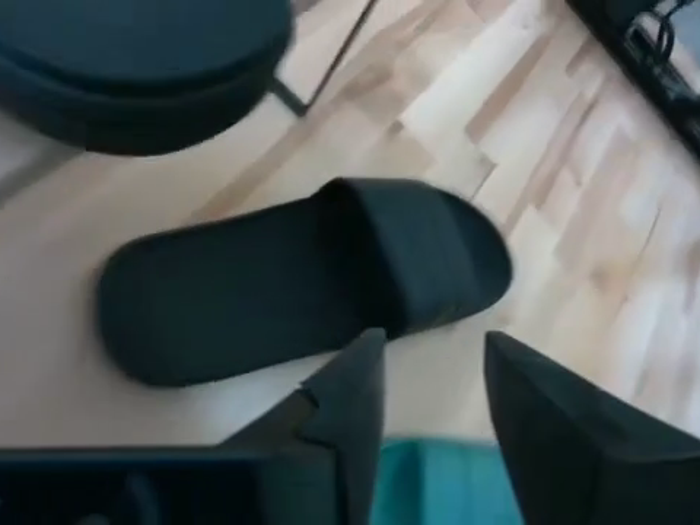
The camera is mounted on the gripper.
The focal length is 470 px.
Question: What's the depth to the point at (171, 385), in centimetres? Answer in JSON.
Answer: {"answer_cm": 22}

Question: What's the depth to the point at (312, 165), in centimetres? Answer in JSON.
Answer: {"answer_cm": 31}

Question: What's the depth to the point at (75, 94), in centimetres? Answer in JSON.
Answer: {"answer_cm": 13}

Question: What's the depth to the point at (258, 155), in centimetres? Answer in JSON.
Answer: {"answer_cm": 30}

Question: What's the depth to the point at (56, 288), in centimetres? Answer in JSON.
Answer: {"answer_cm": 24}

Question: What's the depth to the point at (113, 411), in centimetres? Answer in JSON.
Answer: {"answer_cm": 23}

